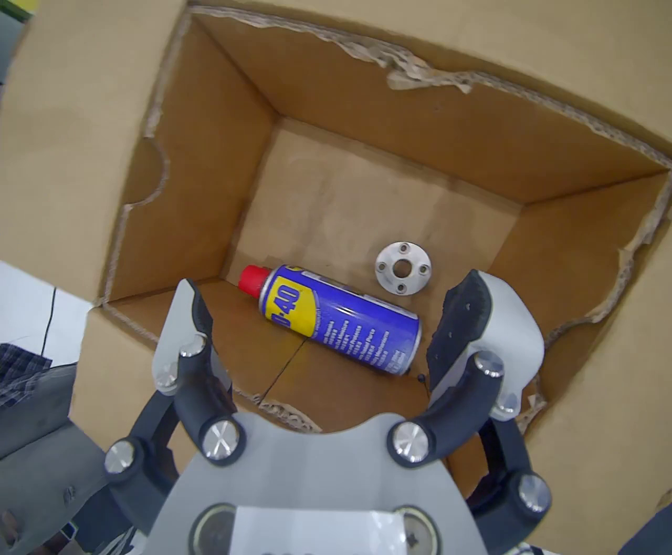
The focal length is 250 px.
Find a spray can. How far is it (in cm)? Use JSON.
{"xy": [336, 326], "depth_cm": 24.2}
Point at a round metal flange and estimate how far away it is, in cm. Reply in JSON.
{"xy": [403, 268], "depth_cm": 27.4}
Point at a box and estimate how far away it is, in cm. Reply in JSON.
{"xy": [79, 131], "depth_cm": 16.8}
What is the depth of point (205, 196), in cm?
25.0
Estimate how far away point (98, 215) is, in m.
0.177
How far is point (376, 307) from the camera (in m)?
0.244
